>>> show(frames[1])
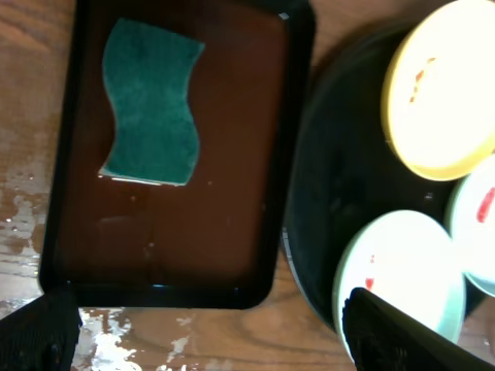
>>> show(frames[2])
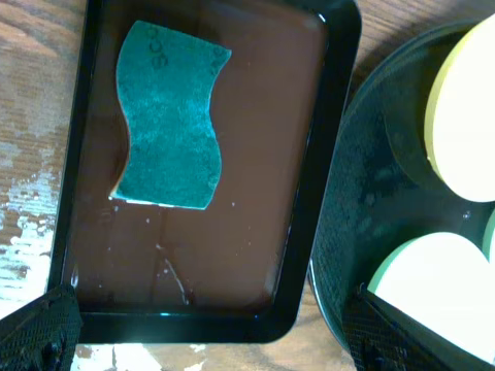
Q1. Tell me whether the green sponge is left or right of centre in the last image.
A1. left

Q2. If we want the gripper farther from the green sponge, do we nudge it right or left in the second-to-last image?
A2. right

